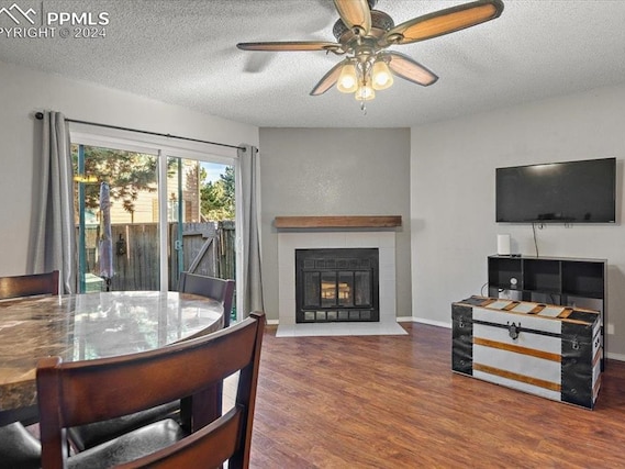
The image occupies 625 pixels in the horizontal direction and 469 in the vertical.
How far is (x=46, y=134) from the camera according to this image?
267 cm

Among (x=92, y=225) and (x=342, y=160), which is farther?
(x=342, y=160)

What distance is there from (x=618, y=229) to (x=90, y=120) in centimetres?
440

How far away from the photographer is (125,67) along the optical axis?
268cm

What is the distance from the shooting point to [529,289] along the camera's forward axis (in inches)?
127

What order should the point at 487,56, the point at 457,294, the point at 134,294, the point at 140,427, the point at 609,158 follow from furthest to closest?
the point at 457,294
the point at 609,158
the point at 487,56
the point at 134,294
the point at 140,427

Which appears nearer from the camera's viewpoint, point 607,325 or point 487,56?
point 487,56

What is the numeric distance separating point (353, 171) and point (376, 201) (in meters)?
0.44

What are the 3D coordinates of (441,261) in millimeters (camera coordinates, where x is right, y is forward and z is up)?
(1451, 4120, -309)

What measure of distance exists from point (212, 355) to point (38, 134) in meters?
2.87

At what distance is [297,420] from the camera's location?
2.19m

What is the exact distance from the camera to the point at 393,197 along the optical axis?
4360 millimetres

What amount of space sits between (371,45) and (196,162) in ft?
8.33

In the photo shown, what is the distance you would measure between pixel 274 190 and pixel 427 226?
72.2 inches

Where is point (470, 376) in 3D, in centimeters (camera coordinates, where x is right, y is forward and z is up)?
(117, 269, -105)

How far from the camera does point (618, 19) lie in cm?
200

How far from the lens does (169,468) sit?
63 centimetres

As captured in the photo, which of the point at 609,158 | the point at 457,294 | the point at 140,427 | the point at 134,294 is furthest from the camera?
the point at 457,294

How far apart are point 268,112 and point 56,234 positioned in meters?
2.12

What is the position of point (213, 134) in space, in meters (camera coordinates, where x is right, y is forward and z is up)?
(-1.03, 3.90, 1.05)

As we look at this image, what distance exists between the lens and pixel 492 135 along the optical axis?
3721 millimetres

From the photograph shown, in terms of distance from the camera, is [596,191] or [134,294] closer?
[134,294]

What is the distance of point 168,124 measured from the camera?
3508 mm
